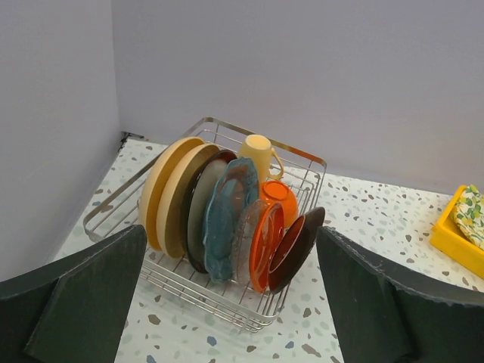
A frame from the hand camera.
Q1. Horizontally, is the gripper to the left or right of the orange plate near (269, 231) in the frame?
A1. left

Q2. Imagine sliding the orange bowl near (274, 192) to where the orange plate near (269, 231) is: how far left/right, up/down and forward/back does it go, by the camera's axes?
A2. left by 19 mm, down by 58 mm and back by 115 mm

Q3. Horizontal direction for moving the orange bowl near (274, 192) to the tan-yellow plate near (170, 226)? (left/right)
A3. left

